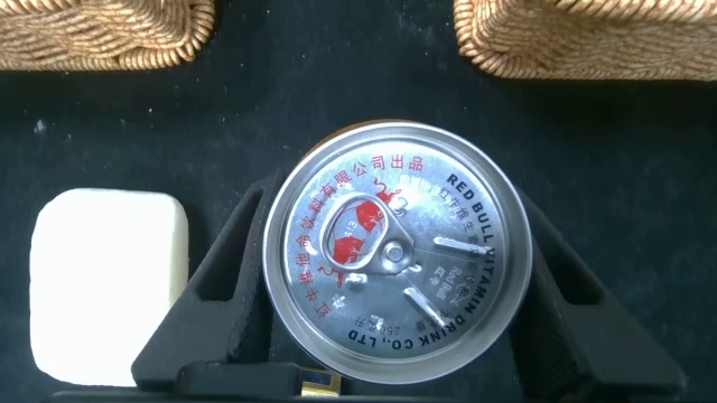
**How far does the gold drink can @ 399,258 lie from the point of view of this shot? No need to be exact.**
Around 9 cm

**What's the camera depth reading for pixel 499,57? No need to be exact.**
Around 15 cm

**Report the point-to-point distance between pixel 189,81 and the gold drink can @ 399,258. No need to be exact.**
Around 14 cm

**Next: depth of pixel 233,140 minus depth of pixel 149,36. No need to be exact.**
Around 3 cm

